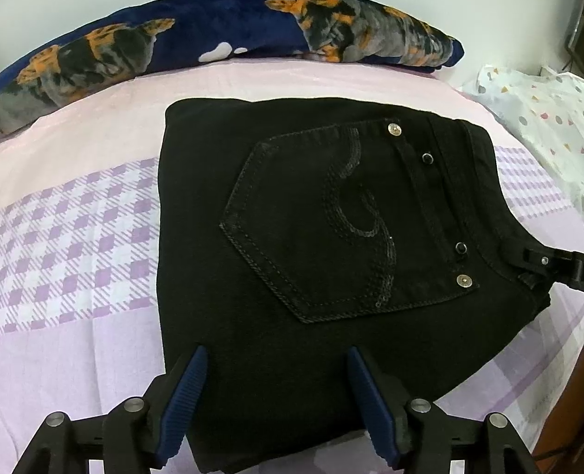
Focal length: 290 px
Of pixel x=46, y=261 and pixel x=339, y=54, the camera is farther from pixel x=339, y=54.
Of pixel x=209, y=279 and pixel x=359, y=191, the one in front from the camera's view is pixel x=209, y=279.
Comparing pixel x=65, y=405 with pixel x=477, y=319, the object at greater depth is pixel x=477, y=319.
Seen from the camera, pixel x=393, y=314 lies at a depth of 0.129 metres.
The direct distance between pixel x=65, y=405 and pixel x=359, y=191 works out to 0.201 metres.
Between pixel x=393, y=314 and pixel x=477, y=319, the distance is 0.056 metres.
